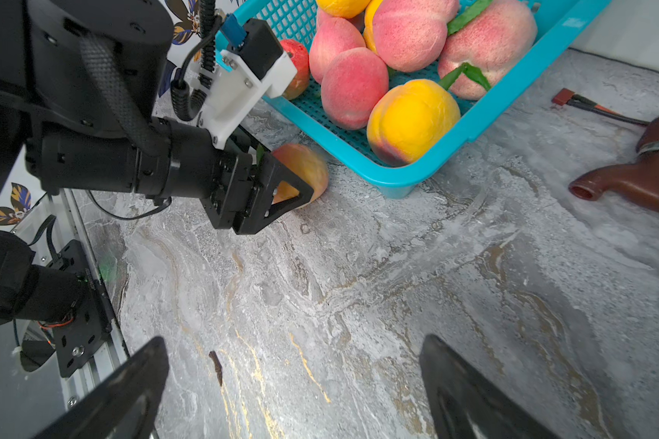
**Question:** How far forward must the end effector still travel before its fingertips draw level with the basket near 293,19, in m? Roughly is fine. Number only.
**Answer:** 0.42

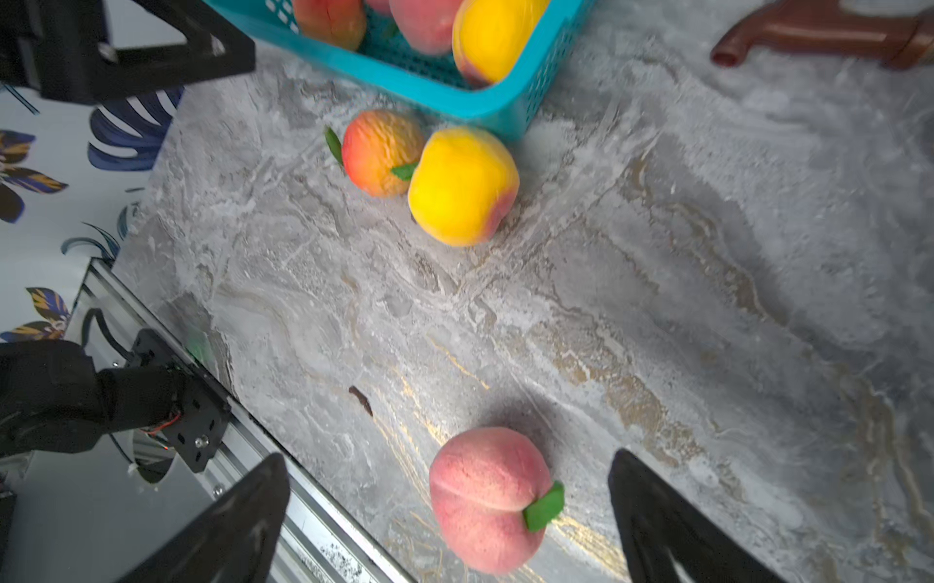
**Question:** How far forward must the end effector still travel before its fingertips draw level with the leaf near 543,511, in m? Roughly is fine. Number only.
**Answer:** 0.04

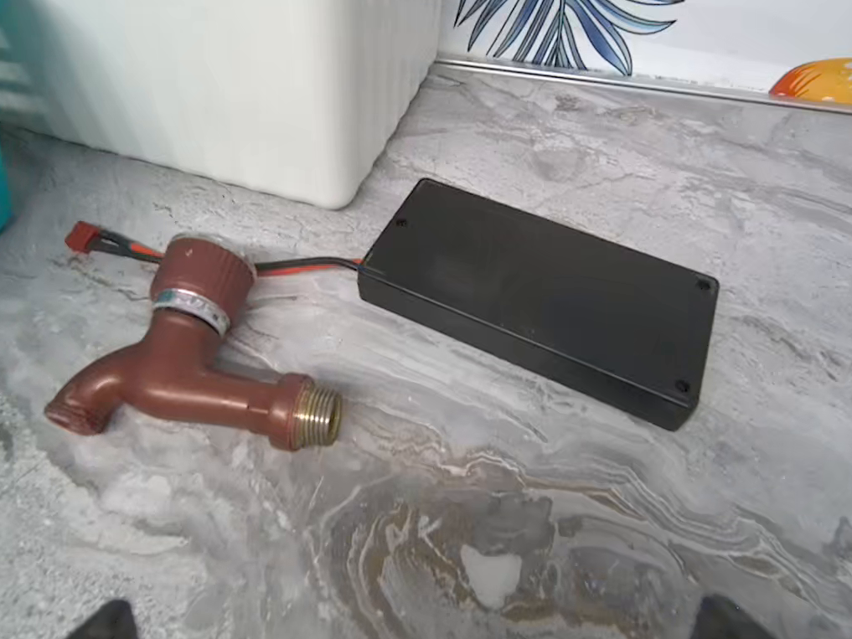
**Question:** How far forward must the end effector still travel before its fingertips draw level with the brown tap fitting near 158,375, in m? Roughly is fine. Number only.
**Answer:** 0.12

